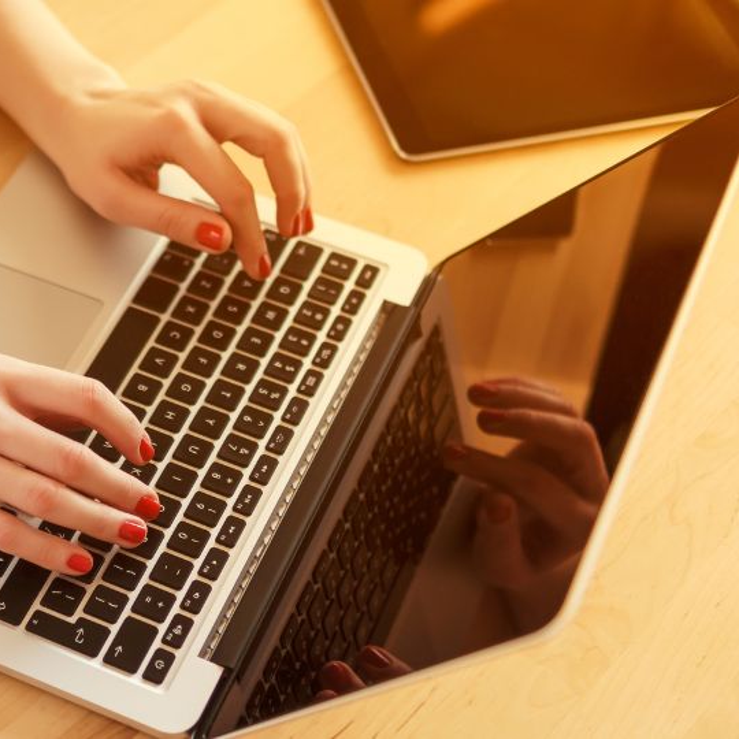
Query: Compute the depth of the laptop keyboard near (203, 439) in camera coordinates.
a. 855mm
b. 308mm
c. 609mm
d. 433mm
Result: a. 855mm
